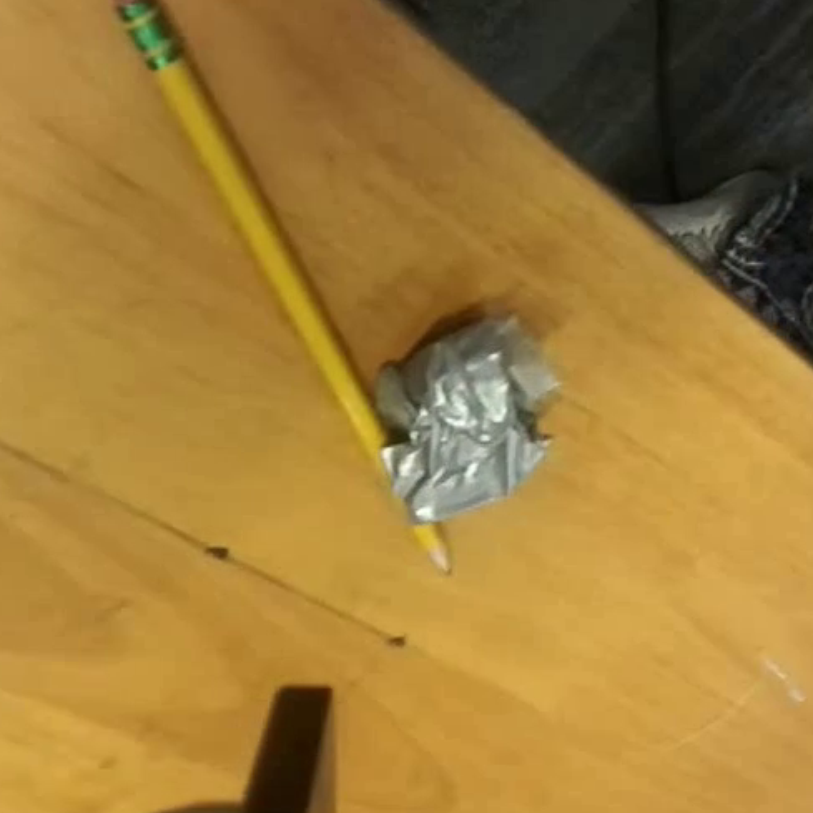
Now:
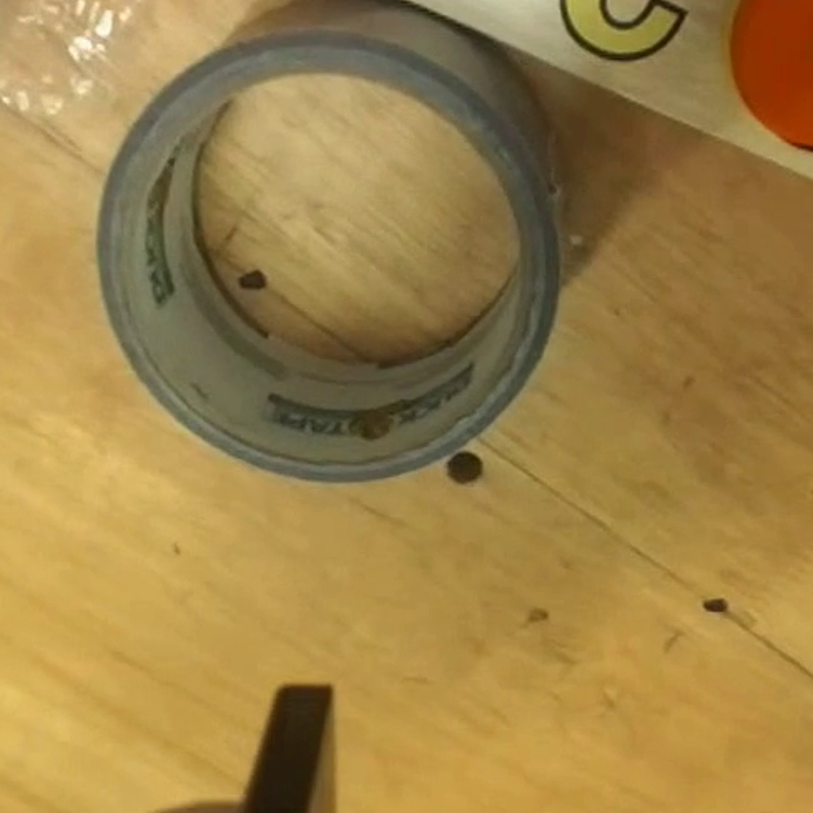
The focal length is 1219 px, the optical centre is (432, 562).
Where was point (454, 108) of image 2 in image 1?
out of view
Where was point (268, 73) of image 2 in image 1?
out of view
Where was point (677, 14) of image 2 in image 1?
out of view
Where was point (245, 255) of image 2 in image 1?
out of view
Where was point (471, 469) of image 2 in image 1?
out of view
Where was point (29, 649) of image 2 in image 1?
out of view
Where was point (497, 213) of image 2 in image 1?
out of view
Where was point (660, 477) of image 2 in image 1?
out of view
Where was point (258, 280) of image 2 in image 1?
out of view
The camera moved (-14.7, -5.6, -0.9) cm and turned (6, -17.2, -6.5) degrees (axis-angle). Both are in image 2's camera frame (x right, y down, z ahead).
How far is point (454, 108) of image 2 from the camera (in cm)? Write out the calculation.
In image 1: out of view, so can't triangulate
Depth by eye ≈ 21.7 cm
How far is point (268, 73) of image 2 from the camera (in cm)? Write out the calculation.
In image 1: out of view, so can't triangulate
Depth by eye ≈ 21.7 cm
